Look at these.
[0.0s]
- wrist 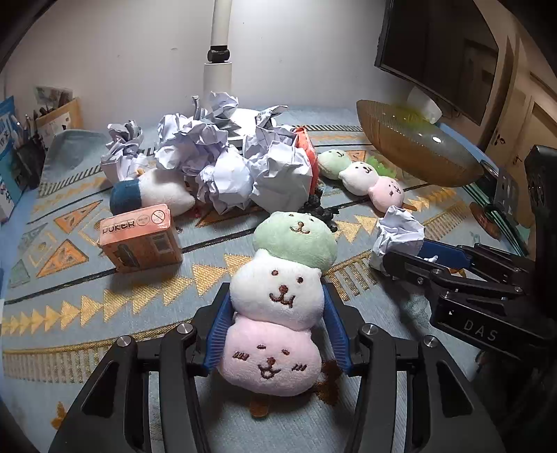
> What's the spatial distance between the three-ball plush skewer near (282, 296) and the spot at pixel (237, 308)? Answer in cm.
2.5
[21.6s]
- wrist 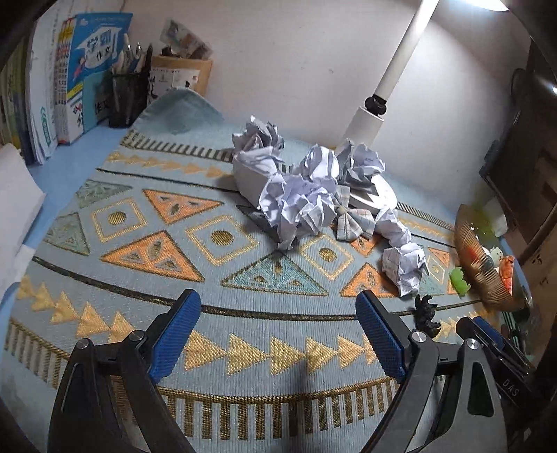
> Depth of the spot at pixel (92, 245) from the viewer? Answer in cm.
12.5
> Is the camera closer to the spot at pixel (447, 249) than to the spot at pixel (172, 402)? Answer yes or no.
No
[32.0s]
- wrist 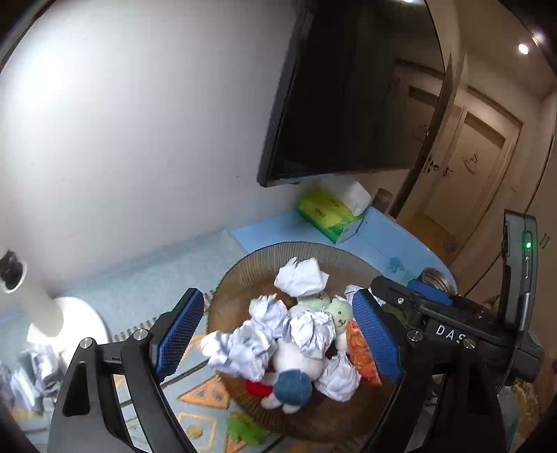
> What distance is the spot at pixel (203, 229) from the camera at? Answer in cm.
32.9
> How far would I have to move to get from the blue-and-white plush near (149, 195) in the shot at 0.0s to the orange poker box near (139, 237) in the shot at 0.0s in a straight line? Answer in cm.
5.3
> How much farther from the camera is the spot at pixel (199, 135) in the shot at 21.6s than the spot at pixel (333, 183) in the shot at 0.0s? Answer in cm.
4.3
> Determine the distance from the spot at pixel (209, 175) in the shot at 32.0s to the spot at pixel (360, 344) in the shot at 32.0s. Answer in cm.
28.5
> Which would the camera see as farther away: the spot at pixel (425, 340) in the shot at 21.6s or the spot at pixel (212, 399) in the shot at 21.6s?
spot at pixel (212, 399) in the shot at 21.6s
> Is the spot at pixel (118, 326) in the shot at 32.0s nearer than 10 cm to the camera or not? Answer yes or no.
No
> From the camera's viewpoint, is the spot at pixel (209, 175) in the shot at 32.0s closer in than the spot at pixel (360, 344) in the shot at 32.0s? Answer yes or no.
No
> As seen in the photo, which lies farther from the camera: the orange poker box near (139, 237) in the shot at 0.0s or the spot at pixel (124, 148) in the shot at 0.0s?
spot at pixel (124, 148) in the shot at 0.0s
